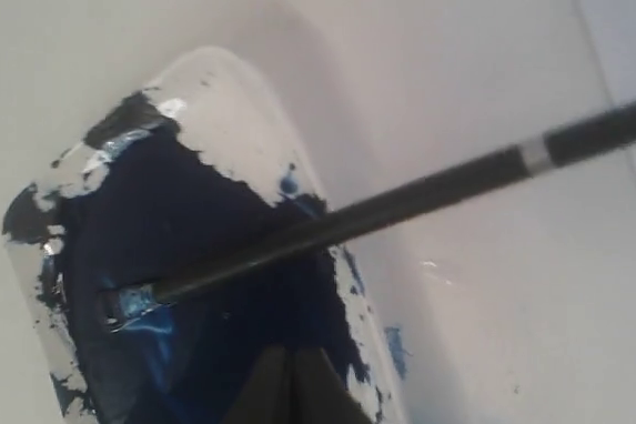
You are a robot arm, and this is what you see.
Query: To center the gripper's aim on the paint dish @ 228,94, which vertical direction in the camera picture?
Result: up
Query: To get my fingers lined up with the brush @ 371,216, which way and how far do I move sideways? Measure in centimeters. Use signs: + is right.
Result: +3.3
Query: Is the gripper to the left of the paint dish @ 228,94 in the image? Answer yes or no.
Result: no
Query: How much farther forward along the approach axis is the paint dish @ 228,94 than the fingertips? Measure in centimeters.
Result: 12.8
